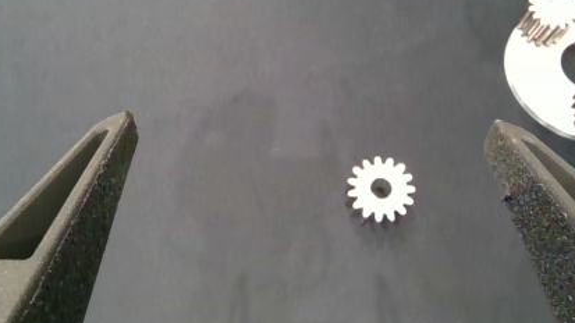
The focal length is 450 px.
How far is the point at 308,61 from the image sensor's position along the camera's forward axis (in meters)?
0.417

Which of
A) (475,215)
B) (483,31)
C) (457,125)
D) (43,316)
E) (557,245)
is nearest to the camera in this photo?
(43,316)

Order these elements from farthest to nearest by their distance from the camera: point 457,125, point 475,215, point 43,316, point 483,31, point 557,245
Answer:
point 483,31 → point 457,125 → point 475,215 → point 557,245 → point 43,316

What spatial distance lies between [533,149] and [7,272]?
114 millimetres

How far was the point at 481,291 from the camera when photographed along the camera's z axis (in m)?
0.351

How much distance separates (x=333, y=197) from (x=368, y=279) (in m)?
0.070

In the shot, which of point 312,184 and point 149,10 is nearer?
point 312,184

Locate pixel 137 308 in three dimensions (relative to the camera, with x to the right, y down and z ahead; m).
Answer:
(-0.118, 0.115, 0.355)

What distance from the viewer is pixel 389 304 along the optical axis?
13.77 inches

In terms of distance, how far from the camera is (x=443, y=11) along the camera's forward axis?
42.8cm

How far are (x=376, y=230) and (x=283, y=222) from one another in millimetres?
75

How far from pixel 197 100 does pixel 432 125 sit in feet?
0.687

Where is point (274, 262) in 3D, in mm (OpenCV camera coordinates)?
(-10, 80, 362)

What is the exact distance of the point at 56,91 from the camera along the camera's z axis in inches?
16.33

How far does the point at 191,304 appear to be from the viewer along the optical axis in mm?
354

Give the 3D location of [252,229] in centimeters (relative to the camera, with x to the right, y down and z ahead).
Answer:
(-2.9, 5.5, 37.1)

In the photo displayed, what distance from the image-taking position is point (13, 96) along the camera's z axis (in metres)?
0.414

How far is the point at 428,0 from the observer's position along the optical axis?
433mm

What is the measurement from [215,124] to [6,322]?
340mm

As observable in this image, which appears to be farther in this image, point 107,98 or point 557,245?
point 107,98

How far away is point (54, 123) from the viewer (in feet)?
1.328

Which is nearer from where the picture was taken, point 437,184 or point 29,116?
point 437,184

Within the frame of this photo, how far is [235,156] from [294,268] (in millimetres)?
106
